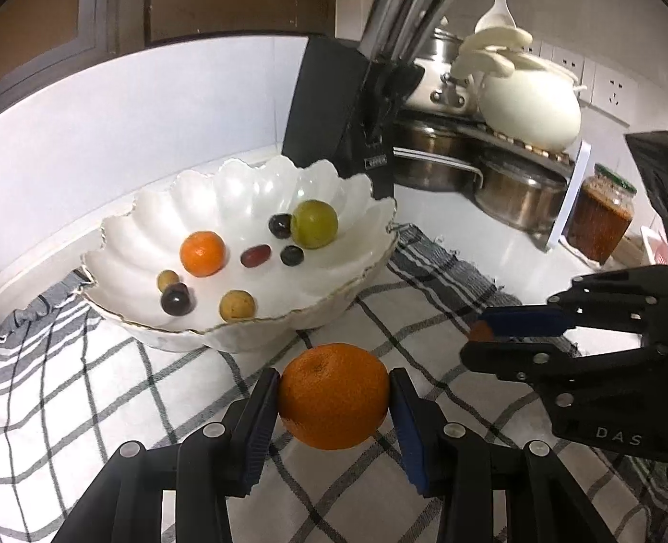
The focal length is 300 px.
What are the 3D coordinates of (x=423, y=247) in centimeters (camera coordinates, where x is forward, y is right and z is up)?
(32.1, 10.1, 2.8)

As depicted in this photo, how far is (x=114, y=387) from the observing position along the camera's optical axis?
17.1cm

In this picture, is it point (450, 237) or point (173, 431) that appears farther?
point (450, 237)

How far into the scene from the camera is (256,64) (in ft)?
1.133

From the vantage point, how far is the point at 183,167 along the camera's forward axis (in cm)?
35.9

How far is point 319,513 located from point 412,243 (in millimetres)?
281

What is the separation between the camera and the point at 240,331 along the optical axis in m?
0.145

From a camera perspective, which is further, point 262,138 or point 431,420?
point 262,138

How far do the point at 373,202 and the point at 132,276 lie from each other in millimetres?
243

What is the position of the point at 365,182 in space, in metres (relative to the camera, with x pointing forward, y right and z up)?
(0.294, 0.033, 0.092)

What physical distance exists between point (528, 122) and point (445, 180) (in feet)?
0.605

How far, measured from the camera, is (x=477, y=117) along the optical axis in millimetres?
384

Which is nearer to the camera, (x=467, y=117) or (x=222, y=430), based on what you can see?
(x=222, y=430)

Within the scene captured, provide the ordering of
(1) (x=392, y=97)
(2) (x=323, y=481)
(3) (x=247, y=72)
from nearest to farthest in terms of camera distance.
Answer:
(2) (x=323, y=481), (1) (x=392, y=97), (3) (x=247, y=72)

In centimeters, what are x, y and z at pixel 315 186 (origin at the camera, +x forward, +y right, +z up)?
(33.5, -2.1, 10.0)

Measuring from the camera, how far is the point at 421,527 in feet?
0.368

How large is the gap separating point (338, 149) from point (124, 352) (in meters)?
0.306

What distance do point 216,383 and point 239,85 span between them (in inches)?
15.30

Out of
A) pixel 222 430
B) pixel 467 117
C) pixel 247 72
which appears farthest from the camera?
pixel 467 117

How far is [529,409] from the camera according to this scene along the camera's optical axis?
16.8cm

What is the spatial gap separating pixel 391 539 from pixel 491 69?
16.33 inches

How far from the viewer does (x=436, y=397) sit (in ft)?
0.595

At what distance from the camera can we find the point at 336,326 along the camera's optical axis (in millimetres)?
230
